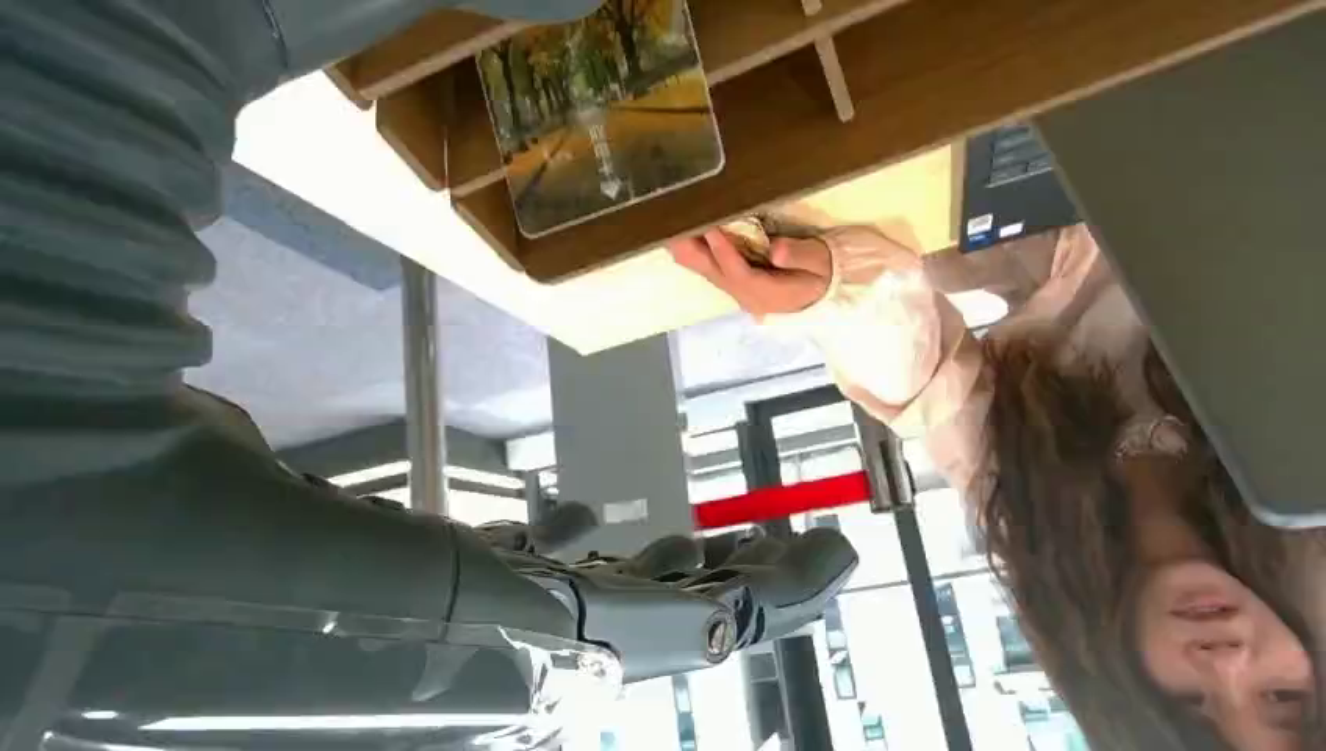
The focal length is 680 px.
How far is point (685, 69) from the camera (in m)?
0.147
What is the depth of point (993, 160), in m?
0.403
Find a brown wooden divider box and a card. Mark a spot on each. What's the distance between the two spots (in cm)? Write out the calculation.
Brown wooden divider box: pixel (878, 94), depth ≈ 16.1 cm
Card: pixel (601, 102), depth ≈ 15.4 cm
Gap in the image plane ≈ 6.6 cm
Depth gap = 16.1 - 15.4 = 0.7 cm
Total distance = sqrt(gap in the image plane^2 + depth gap^2) = sqrt(6.6^2 + 0.7^2) = 6.6 cm
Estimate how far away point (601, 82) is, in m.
0.152
